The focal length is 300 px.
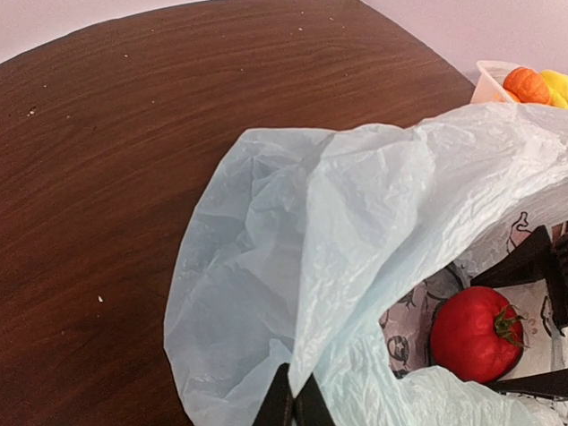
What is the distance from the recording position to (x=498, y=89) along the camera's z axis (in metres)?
0.29

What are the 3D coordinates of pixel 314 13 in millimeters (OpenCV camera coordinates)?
(57, -387, 497)

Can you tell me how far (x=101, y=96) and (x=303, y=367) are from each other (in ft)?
1.09

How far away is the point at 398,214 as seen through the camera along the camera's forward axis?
9.4cm

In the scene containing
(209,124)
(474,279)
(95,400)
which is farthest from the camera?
(209,124)

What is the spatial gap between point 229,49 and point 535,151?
1.222 feet

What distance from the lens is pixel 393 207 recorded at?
95 millimetres

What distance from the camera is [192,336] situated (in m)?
0.17

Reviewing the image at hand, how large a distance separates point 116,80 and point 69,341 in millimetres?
277

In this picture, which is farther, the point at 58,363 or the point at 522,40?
the point at 522,40

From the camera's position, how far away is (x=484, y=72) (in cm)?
30.2

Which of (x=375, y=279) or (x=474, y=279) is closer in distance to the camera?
(x=375, y=279)

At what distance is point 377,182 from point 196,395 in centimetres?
15.7

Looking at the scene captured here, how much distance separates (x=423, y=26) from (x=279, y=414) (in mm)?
821

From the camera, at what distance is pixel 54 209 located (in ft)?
0.66

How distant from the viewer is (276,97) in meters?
0.33

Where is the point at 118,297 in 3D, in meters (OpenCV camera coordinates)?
(-0.116, 0.058, 0.183)

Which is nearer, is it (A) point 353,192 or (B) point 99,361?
(A) point 353,192

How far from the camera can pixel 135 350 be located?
0.17 m

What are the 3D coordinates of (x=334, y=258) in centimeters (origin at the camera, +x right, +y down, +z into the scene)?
(1.5, 1.3, 8.8)

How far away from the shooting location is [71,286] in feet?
0.58

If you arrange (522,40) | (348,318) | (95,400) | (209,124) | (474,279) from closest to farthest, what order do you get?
(348,318)
(95,400)
(474,279)
(209,124)
(522,40)

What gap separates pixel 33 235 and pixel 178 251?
128 millimetres
